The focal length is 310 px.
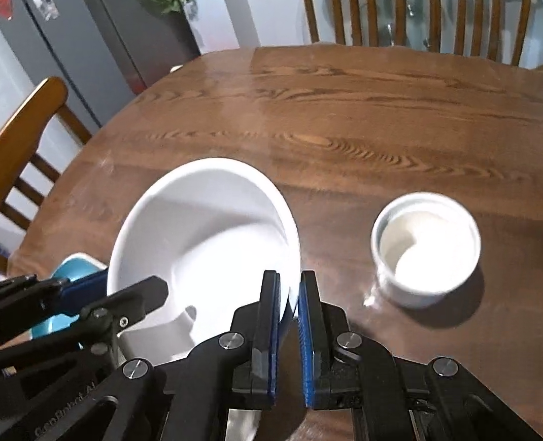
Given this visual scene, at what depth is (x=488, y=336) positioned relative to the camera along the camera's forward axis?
0.205 metres

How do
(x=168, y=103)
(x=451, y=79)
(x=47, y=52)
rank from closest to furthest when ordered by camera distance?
(x=451, y=79) → (x=168, y=103) → (x=47, y=52)

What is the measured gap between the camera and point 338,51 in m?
0.479

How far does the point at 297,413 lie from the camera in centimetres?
21.8

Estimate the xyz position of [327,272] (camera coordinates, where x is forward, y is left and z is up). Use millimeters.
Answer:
(278, -50, -48)

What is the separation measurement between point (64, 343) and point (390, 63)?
1.713 feet

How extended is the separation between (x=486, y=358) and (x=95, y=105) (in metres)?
1.614

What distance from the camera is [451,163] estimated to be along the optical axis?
0.998 feet

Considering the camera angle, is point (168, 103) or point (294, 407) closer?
point (294, 407)

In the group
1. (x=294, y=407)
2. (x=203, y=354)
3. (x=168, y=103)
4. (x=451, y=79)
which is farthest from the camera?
(x=168, y=103)

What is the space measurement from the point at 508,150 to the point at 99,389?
1.374ft

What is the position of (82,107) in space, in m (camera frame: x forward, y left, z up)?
(1.286, 0.952, 0.543)

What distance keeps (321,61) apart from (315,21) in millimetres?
667

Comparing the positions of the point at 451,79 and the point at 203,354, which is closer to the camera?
the point at 203,354

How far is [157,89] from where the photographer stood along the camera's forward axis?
0.559m

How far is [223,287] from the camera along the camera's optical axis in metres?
0.161

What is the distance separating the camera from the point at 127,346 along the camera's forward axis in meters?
0.139

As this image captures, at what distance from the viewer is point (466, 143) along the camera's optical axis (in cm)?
31.3

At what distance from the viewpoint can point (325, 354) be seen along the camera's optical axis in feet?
0.252

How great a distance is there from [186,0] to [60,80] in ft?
2.801

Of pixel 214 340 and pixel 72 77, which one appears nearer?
pixel 214 340

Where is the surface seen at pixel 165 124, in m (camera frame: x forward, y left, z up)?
(0.474, 0.175, 0.154)

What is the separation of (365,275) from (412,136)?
186 mm
